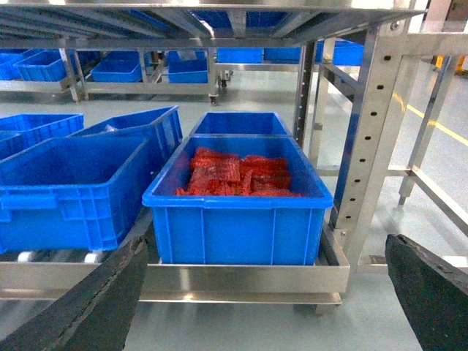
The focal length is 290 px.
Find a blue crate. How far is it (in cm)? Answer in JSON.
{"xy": [200, 229], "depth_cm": 57.1}
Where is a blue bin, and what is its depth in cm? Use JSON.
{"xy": [267, 123], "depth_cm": 145.1}
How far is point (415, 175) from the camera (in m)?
1.327
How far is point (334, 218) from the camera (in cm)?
71.4
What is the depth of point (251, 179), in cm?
88.7
